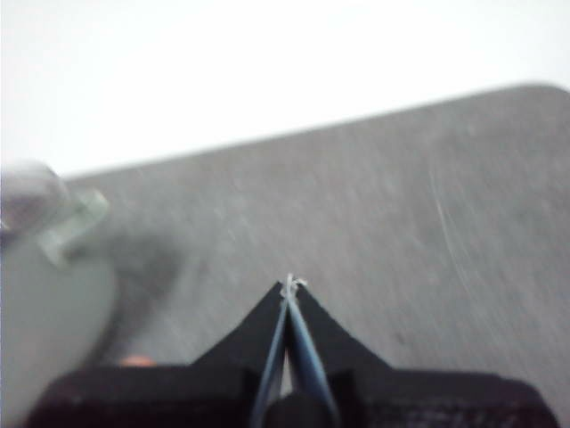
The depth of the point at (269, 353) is eighty-six millimetres.
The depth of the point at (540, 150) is five hundred nine millimetres.
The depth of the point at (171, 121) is seven hundred fifty-three millimetres.
